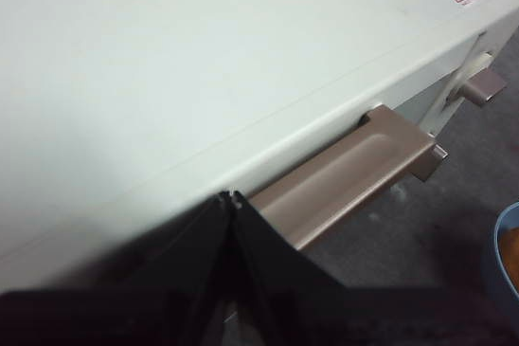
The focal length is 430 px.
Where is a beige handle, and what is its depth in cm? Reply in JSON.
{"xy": [346, 176], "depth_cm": 16.3}
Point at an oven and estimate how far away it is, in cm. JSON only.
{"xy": [157, 33], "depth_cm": 18.8}
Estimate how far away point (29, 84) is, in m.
0.159
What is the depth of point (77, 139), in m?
0.144
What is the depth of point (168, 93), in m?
0.163
